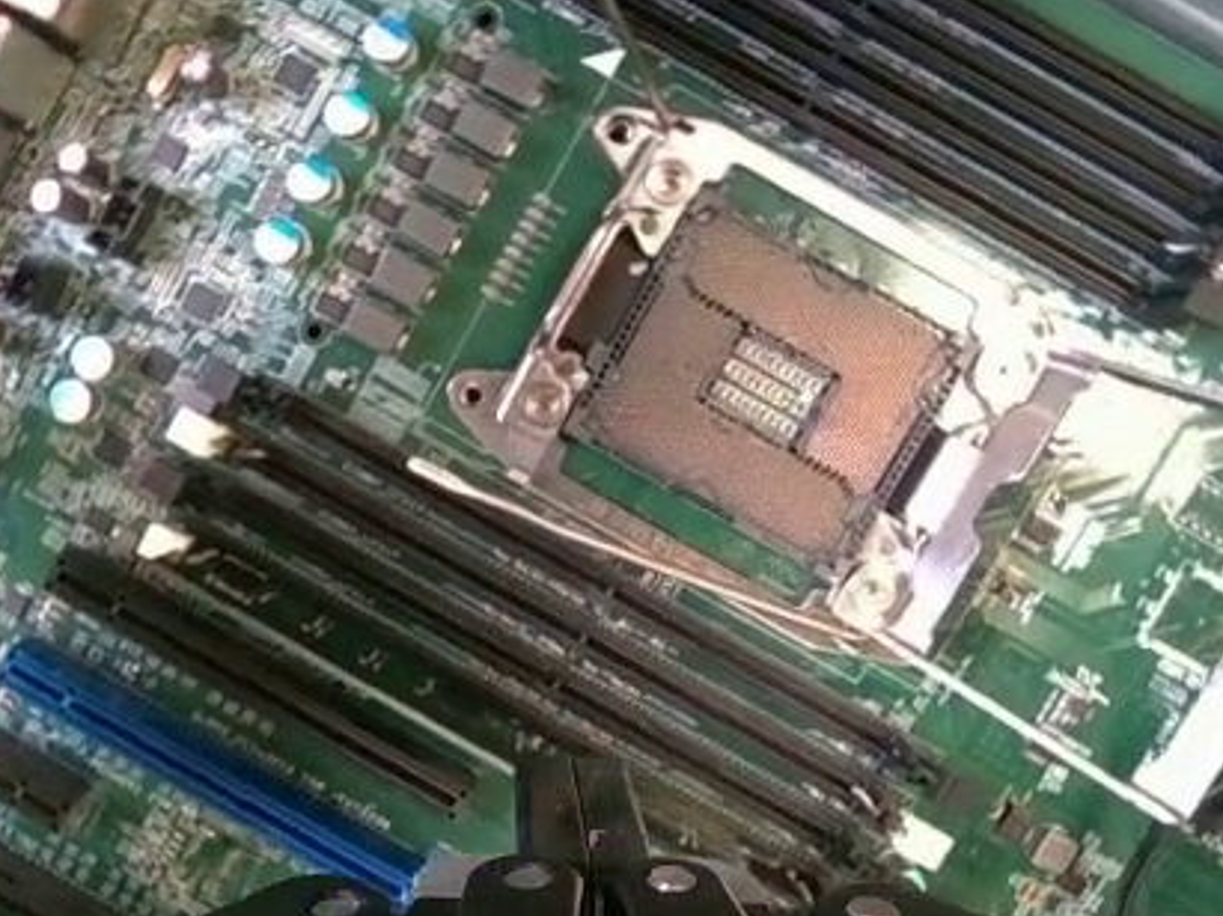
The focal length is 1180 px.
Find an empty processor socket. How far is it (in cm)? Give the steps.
Location: (769, 373)
Opposite edges: (631, 313), (905, 457)
Size in pixels = sqrt((905 - 631)**2 + (457 - 313)**2) = 310 px
Real size ~ 5.7 cm
Depth = focal length * real size / size in pixels = 1180 * 5.7 / 310 = 21.7 cm
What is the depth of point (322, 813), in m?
0.225
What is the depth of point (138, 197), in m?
0.214
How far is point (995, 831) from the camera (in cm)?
22.1
